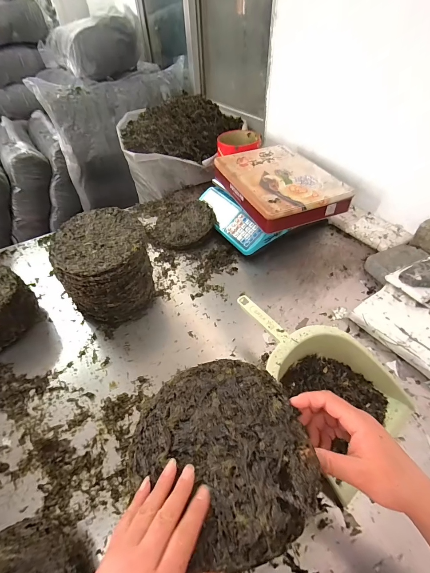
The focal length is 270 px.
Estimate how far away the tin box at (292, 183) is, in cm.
82.7
